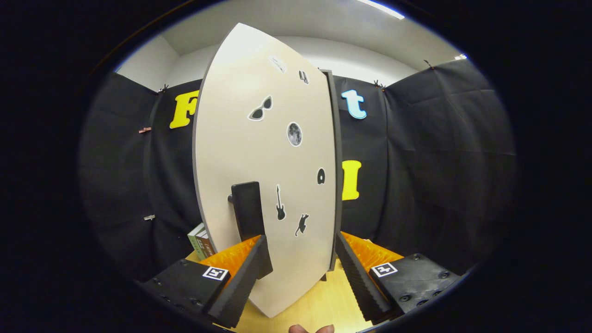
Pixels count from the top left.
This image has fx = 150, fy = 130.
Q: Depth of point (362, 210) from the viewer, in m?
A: 1.145
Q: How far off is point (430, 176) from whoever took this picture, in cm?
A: 73.1
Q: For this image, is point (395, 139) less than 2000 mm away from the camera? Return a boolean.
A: True
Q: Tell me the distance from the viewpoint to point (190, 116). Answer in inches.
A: 29.5
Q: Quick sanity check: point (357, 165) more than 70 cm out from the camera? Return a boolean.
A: True
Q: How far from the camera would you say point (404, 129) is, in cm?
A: 94.7
